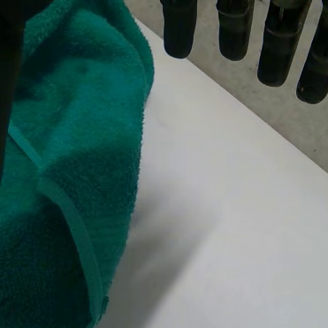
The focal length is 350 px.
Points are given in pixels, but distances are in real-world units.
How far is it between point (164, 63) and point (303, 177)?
317 millimetres

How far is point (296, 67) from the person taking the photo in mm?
660

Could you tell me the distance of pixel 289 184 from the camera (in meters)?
0.558

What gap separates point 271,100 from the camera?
69.5 centimetres

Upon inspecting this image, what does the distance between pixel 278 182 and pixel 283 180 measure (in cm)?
2.2

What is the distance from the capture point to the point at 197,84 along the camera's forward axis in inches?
25.26

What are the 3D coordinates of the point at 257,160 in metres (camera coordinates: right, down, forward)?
(0.150, -0.005, 0.557)

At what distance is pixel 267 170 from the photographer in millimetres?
548

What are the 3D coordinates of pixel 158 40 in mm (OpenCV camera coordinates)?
(-11, -251, 726)

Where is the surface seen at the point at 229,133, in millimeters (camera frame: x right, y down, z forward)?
(106, -50, 567)

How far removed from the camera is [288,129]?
698 millimetres

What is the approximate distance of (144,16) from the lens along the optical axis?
29.56 inches

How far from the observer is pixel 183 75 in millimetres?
640

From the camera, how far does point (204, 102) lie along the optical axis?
1.966 ft
